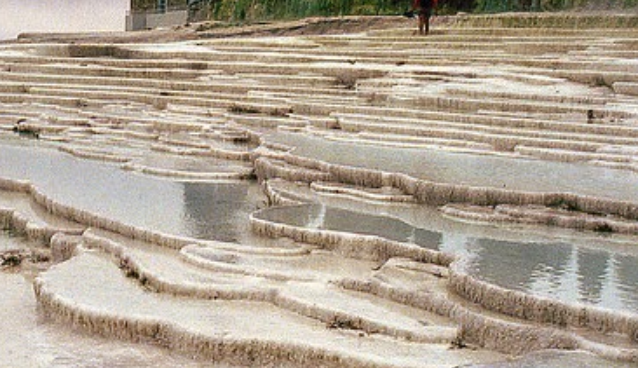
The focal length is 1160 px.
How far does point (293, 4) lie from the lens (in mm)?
26785

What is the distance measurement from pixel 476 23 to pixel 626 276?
13542 millimetres

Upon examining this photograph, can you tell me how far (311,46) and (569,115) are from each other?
7223 mm

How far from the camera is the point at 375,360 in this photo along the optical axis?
4.43m

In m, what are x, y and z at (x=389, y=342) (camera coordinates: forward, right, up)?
(4.77, 0.29, -0.65)

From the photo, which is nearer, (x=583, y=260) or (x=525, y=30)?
(x=583, y=260)

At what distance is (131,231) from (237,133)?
4.42 m

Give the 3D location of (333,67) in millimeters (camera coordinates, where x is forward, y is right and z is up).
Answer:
(13997, 175, 1406)

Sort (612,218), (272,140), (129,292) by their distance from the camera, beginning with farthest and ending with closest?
(272,140), (612,218), (129,292)

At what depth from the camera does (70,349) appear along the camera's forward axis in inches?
198

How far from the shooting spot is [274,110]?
1229cm

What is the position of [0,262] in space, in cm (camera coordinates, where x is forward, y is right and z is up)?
(677, -189, -47)

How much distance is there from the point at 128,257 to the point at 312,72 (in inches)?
326

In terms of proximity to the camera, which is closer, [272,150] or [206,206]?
[206,206]

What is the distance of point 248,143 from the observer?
10725 mm

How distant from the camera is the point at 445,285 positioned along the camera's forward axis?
18.0 feet

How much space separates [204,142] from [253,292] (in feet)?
18.0

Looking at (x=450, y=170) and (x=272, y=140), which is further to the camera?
(x=272, y=140)

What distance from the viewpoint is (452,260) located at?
5812mm

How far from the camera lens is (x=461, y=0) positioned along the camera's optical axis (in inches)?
906

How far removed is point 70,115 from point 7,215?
5277 mm

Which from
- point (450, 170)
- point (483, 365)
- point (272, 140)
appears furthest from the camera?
point (272, 140)

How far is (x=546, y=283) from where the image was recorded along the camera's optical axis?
5163 millimetres
